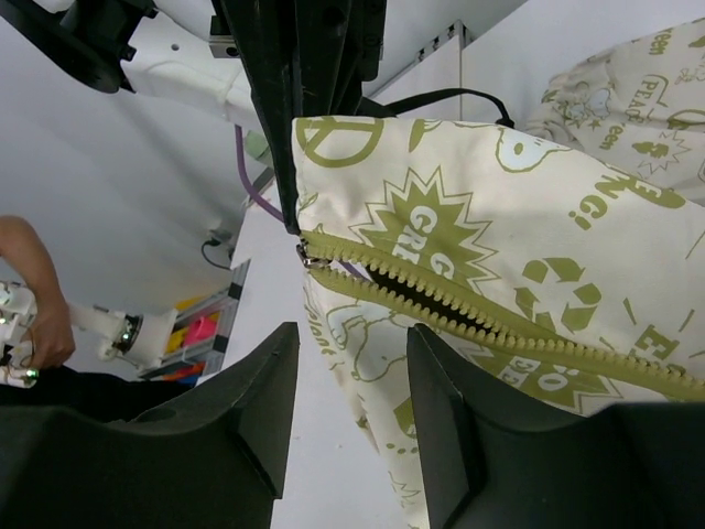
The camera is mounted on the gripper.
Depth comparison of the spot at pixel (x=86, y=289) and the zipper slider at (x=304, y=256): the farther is the spot at pixel (x=86, y=289).
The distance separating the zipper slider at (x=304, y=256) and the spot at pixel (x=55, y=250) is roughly 167.9 centimeters.
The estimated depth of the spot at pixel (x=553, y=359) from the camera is 15.6 centimeters.
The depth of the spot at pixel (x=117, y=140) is 105.0 centimeters.
